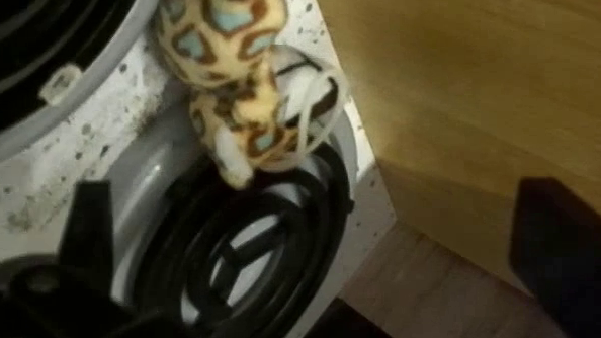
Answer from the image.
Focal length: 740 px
Which of point column 353, row 194 or the small plush-like toy seen at column 231, row 29 is the shorter distance from the camera? Return JSON. Answer: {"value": "small plush-like toy seen at column 231, row 29"}
For this image, determine the depth of point column 31, row 228. Use cm. Return JSON. Answer: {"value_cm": 18.8}
For this image, determine the depth of the wooden side wall seen at column 554, row 8. Use cm. Return JSON. Answer: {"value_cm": 17.0}
camera to point column 325, row 93 distance pls
Use cm. Return JSON. Answer: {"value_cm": 18.8}
i need the depth for point column 539, row 148
Use cm. Return JSON. Answer: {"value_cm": 22.5}
Point column 140, row 170 — depth (cm)? Return JSON. Answer: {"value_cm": 20.1}
